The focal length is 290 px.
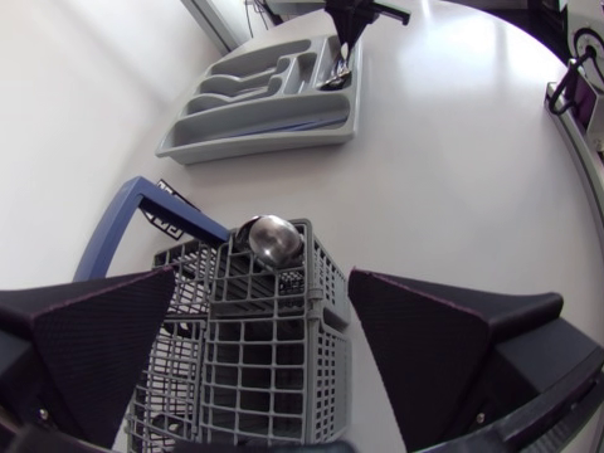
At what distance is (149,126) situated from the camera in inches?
28.49

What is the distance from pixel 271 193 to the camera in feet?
1.238

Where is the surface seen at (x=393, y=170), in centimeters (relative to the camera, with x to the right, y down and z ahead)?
(10.9, -6.4, 32.0)

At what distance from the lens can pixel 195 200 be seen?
0.436 m

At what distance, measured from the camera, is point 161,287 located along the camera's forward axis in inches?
3.51

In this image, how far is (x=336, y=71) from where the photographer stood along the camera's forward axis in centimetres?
42.8

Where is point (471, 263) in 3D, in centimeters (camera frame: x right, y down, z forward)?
(16.3, 3.8, 23.8)

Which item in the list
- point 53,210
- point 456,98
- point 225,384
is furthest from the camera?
point 53,210

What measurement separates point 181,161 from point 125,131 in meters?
0.342

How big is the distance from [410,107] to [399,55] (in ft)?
0.474

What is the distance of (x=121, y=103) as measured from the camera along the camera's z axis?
0.624m

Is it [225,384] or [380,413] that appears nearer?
[225,384]

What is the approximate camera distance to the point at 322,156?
1.223 ft

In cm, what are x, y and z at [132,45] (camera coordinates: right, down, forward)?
(-50.4, -55.5, 63.1)

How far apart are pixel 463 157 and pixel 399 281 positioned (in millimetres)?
278

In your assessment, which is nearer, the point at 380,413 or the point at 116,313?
the point at 116,313

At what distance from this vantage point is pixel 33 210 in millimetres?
409

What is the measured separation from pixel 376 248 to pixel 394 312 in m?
0.212

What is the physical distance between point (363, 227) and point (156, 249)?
0.325 m

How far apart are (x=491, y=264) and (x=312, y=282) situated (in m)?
0.187

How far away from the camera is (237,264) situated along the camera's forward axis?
195 millimetres

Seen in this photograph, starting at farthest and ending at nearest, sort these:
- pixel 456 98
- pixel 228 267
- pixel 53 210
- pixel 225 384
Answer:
1. pixel 53 210
2. pixel 456 98
3. pixel 228 267
4. pixel 225 384

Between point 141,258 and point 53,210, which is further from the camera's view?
point 53,210
